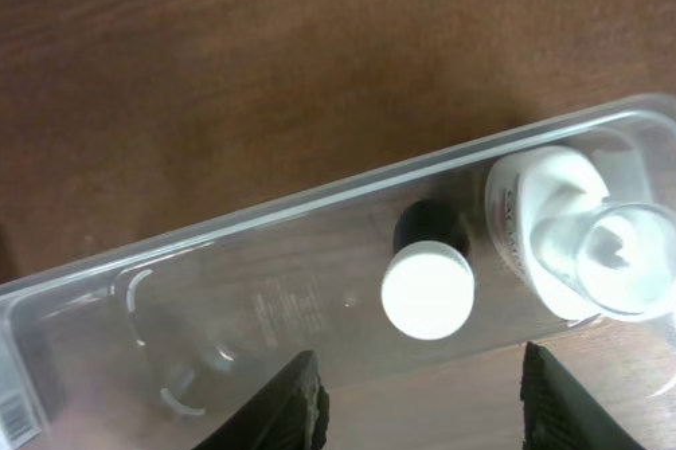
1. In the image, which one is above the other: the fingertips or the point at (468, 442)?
The fingertips
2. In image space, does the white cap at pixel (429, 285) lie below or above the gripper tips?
Above
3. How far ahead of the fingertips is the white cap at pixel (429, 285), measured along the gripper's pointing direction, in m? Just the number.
0.055
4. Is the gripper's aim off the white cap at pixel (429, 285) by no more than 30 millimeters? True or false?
True
